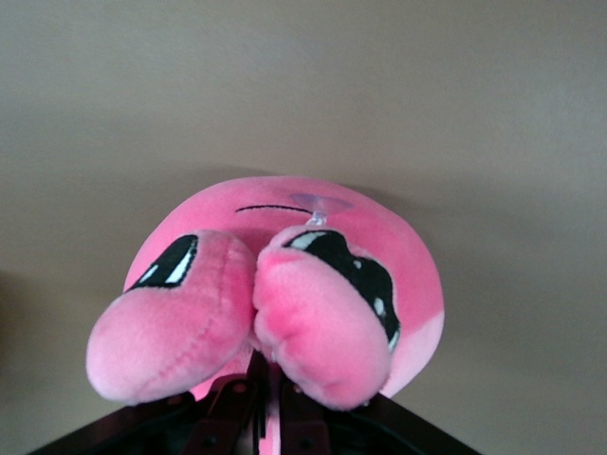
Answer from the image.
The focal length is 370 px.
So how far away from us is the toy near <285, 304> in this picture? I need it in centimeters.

10.4

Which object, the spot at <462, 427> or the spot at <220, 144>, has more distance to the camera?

spot at <462, 427>

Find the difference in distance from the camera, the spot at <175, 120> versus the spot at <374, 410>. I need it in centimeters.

15.4

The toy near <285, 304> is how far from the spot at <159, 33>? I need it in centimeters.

22.5

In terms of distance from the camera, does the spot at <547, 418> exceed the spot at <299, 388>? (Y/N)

Y

